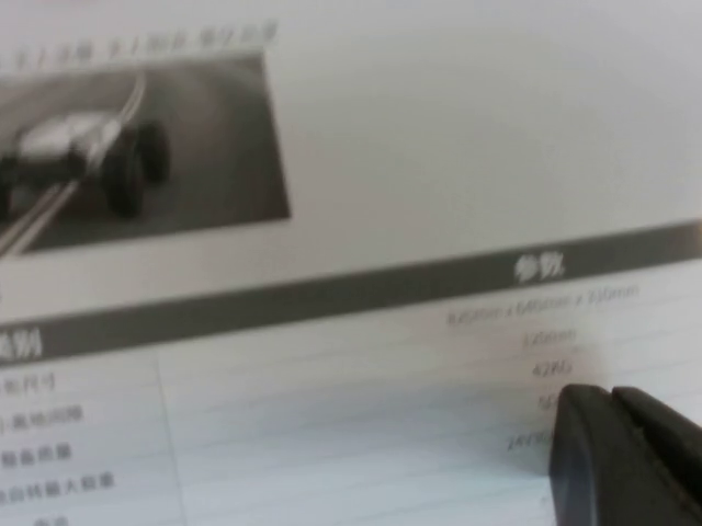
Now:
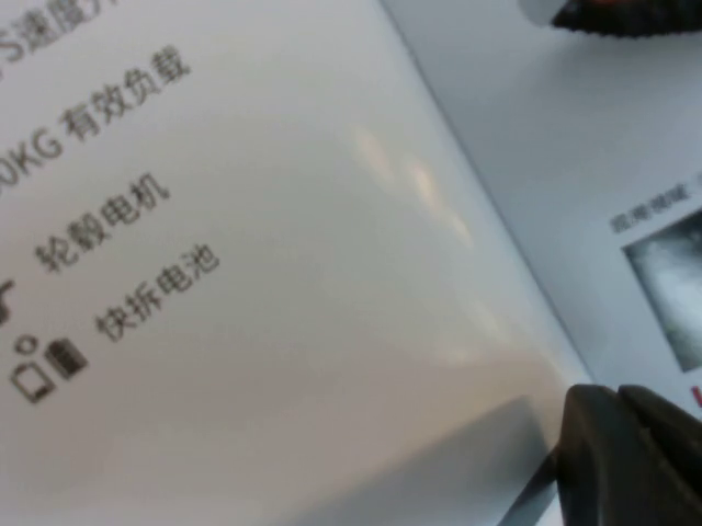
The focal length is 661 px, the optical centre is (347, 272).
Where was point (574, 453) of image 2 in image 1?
on the gripper
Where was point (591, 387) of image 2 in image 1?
on the gripper
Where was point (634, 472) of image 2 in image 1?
on the gripper
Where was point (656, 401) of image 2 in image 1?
on the gripper
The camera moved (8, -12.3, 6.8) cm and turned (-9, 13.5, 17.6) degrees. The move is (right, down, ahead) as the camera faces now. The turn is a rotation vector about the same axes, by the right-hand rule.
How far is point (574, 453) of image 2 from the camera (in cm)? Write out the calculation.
Match in image 1: it moves with the camera, so can't triangulate
Depth ≈ 10.4 cm
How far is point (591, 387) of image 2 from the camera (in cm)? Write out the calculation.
Match in image 1: it moves with the camera, so can't triangulate
Depth ≈ 11.2 cm
